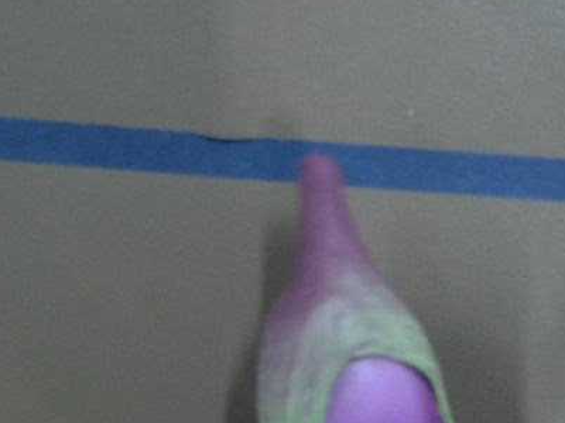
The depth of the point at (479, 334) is 17 centimeters.
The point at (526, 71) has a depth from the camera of 17 centimeters.
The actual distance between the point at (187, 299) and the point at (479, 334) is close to 8 centimeters.
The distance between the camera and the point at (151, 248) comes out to 18 centimeters.
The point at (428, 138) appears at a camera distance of 18 centimeters.
